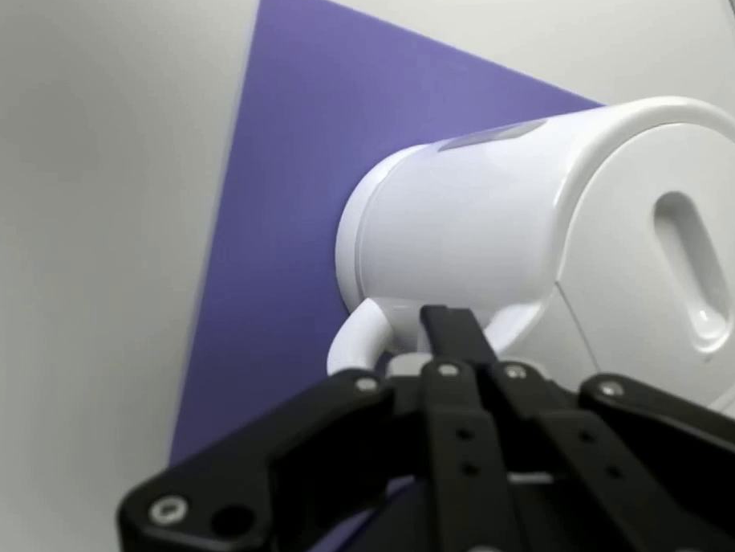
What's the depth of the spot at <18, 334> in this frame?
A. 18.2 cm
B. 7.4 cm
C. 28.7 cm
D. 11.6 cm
C
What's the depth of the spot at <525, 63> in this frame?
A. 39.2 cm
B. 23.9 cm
A
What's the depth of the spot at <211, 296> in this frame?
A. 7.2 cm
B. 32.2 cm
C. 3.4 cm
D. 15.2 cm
B
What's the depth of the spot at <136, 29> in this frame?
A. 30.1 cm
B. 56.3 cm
A
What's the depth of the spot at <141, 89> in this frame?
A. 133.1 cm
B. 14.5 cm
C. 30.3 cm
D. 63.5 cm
C
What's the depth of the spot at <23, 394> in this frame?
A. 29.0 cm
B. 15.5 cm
A
